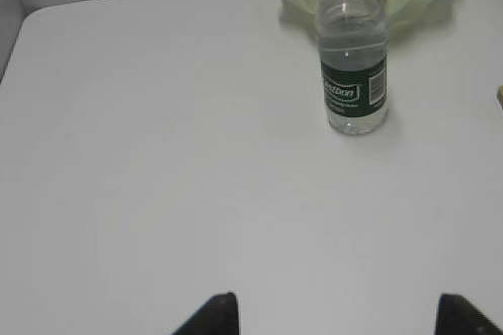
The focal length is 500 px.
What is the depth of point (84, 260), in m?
0.406
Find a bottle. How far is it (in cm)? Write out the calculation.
Location: (351, 17)
Opposite edges: (320, 53), (386, 53)
Apparent span = 386 − 320 = 66 px
Real span ≈ 5.4 cm
Depth = focal length × real span / apparent span = 500 × 5.4 / 66 = 40.9 cm
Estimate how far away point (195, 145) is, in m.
0.475
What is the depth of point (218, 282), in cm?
38.3
